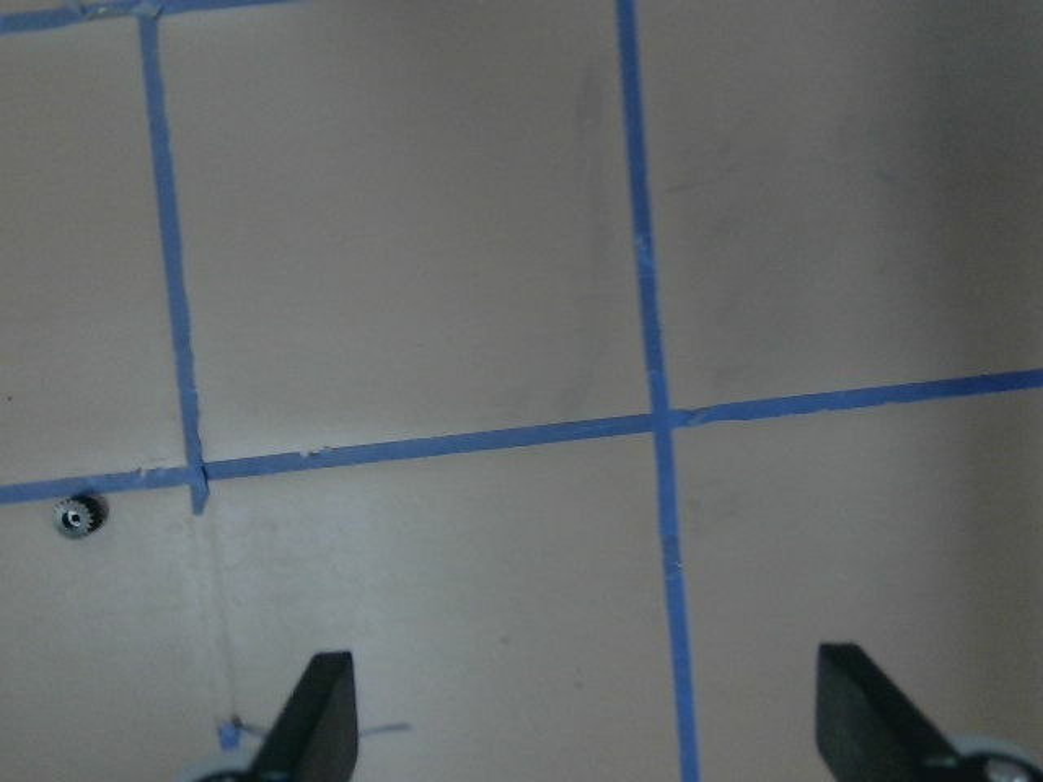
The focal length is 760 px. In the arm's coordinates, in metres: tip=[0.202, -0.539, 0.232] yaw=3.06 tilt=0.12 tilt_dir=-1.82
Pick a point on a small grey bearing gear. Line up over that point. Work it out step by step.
Small grey bearing gear: at (77, 514)
Where the gripper would land: (540, 503)
Gap right in the picture ≈ -0.241 m
Gap up in the picture ≈ 0.001 m
Picture right, in the arm's axes = (cos(yaw), sin(yaw)) = (cos(3.06), sin(3.06)) = (-0.997, 0.082)
Picture up, in the arm's axes = (-sin(yaw), cos(yaw)) = (-0.082, -0.997)
Move = gap right × picture right + gap up × picture up = -0.241 × (-0.997, 0.082) + 0.001 × (-0.082, -0.997) = (0.240, -0.021) m
Target = tip + move = (0.202, -0.539) + (0.240, -0.021) = (0.442, -0.560) m
Distance to move = √(0.240² + (-0.021)²) = 0.241 m
Lined up already (within 0.02 m)? 0.241 ≥ 0.02, so no
